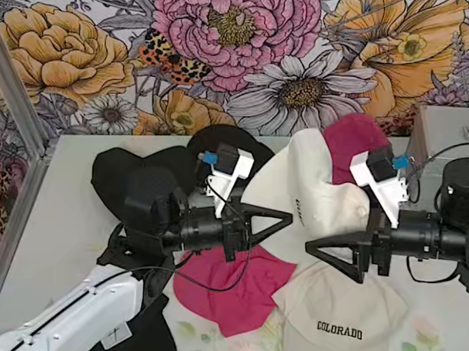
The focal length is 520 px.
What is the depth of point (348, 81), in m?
1.139
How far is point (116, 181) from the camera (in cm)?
109.9
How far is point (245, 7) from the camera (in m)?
1.009
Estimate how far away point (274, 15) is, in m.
1.022
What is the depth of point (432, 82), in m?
1.153
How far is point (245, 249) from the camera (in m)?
0.711
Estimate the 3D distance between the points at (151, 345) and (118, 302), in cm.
35.7
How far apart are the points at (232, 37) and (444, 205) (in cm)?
64.3
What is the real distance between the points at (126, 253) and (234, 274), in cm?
32.1
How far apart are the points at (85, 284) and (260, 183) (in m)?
0.259
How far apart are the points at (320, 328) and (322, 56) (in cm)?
56.2
